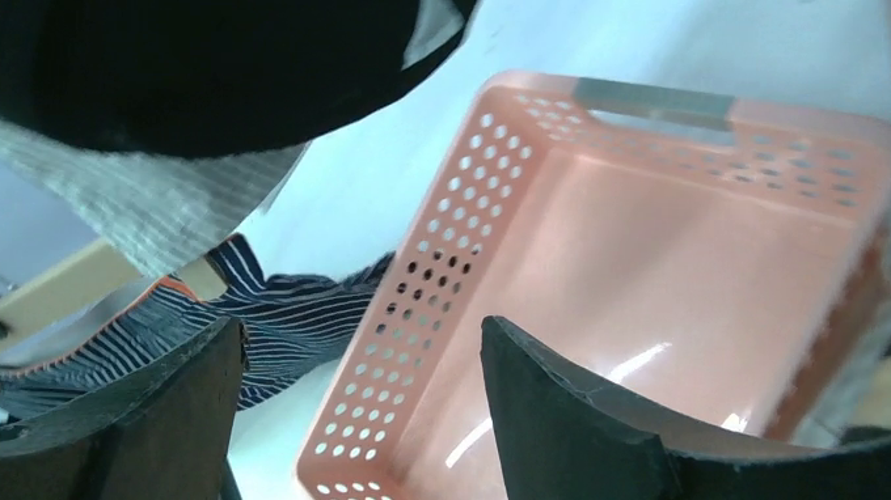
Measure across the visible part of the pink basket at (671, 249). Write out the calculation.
Real size: about 21.2 cm
Edge pixels: (406, 239), (787, 435)
Size in the image = sqrt((787 - 406)^2 + (435 - 239)^2) = 428 px
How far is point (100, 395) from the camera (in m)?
0.093
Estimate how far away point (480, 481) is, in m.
0.363
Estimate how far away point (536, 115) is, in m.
0.353
